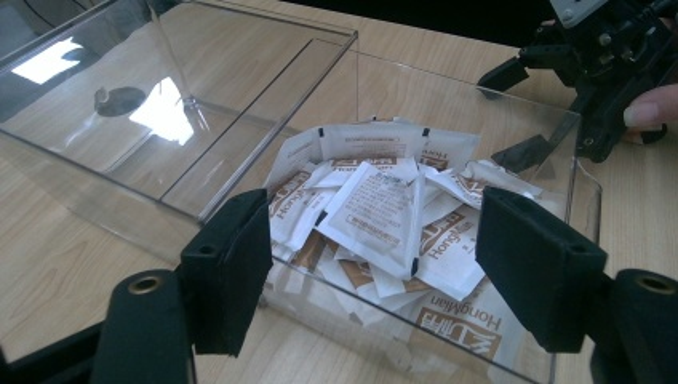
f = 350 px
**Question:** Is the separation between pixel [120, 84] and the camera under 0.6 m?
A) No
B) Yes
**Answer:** B)

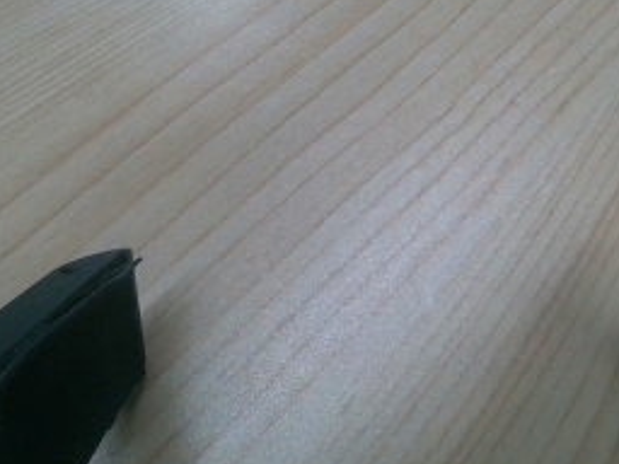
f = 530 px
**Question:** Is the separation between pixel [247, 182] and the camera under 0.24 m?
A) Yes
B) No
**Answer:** A)

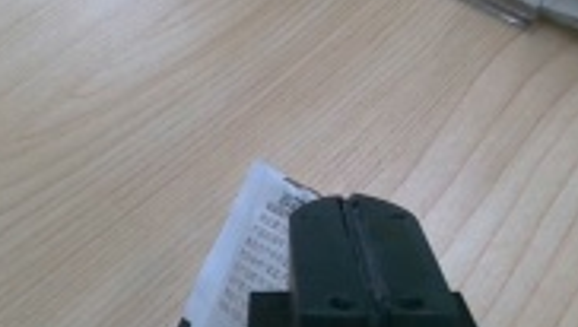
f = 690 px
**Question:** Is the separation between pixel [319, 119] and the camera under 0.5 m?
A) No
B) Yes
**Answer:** B)

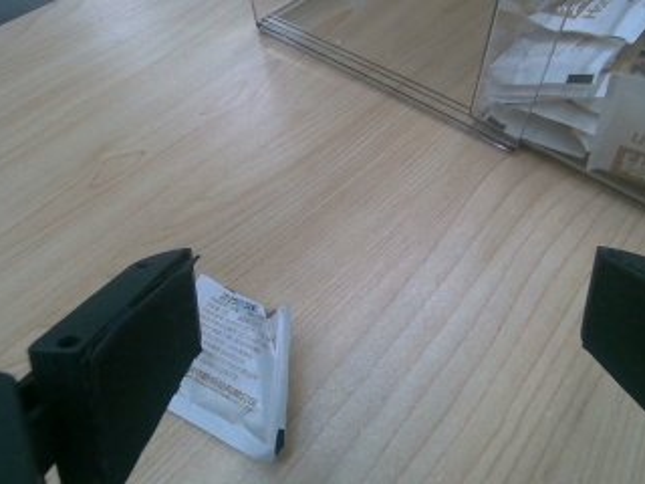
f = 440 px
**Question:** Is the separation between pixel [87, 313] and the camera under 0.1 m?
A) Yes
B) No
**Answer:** A)

